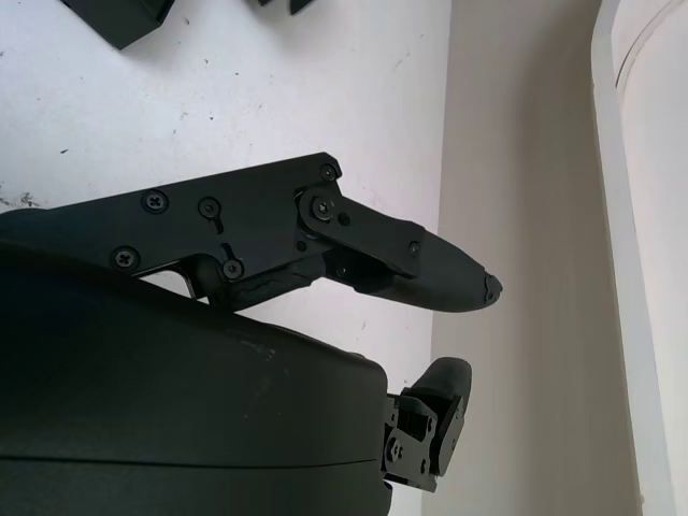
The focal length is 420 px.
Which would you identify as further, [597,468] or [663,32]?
[663,32]

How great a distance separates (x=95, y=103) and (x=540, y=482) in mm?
584

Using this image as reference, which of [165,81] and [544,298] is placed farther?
[544,298]

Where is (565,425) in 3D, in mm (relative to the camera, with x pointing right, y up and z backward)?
(267, -208, -526)

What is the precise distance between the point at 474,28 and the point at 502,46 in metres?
0.069

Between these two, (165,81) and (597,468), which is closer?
(165,81)

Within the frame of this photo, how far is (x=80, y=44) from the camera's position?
22.4cm

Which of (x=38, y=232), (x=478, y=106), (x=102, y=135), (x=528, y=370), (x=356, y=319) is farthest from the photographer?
(x=478, y=106)

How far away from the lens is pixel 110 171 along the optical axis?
0.770ft

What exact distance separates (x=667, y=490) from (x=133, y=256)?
1.732 ft

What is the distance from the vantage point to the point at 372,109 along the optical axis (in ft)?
1.648

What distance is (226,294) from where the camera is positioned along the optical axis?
82 mm

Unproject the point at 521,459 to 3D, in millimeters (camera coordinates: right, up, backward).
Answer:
(213, -254, -530)

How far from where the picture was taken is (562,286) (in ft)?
1.949

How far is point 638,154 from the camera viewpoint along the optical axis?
2.247 ft

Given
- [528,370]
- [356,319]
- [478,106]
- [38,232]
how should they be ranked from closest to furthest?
[38,232], [356,319], [528,370], [478,106]

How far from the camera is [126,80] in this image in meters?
0.245

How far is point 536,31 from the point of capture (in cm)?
74.5

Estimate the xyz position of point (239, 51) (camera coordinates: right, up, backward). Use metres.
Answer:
(-0.087, 0.158, -0.320)

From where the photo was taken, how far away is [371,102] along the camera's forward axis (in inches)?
19.80

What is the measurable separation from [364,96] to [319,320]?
27.2 cm

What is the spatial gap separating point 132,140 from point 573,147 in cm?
64.6

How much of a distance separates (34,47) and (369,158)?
33.5 centimetres
